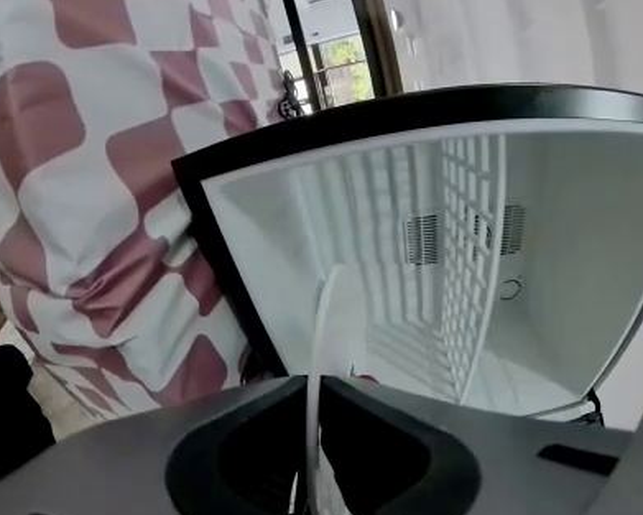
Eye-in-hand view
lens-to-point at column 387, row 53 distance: 0.49 m
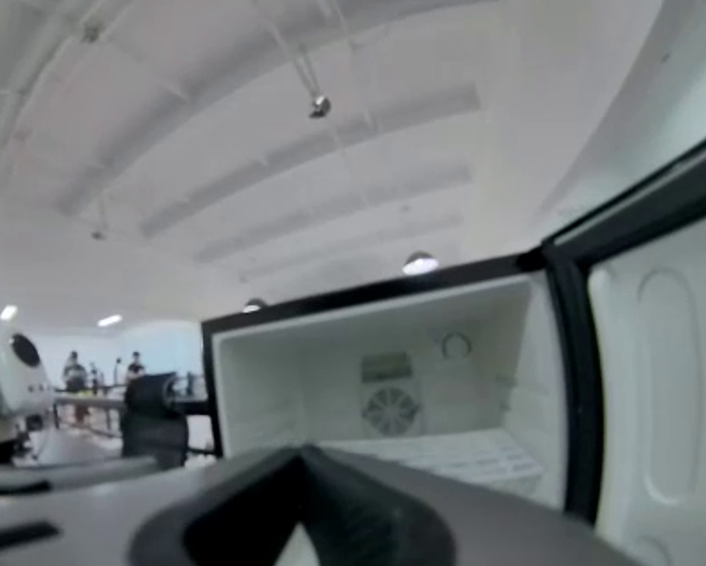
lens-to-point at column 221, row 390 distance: 0.28 m
